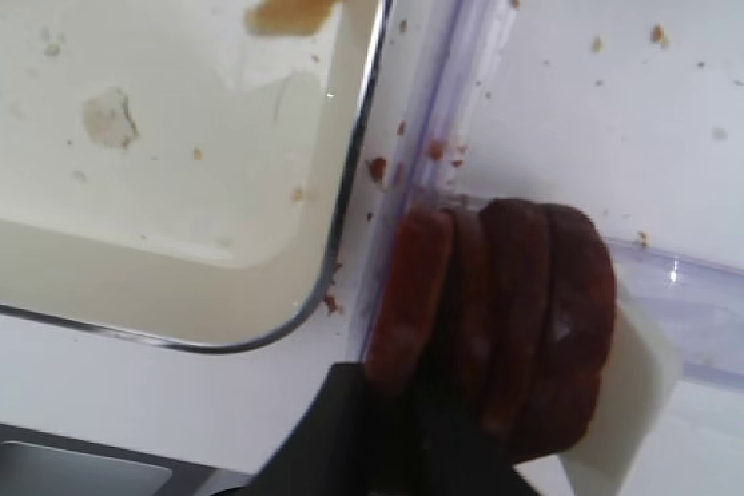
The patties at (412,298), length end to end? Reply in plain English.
In real life, the patties at (412,298) is about 3.4 cm long.
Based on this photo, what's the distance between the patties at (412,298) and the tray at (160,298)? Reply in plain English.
The estimated distance from the tray at (160,298) to the patties at (412,298) is 8.0 cm.
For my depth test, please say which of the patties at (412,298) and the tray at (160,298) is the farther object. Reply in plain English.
Of the pair the patties at (412,298) and the tray at (160,298), the one farther out is the tray.
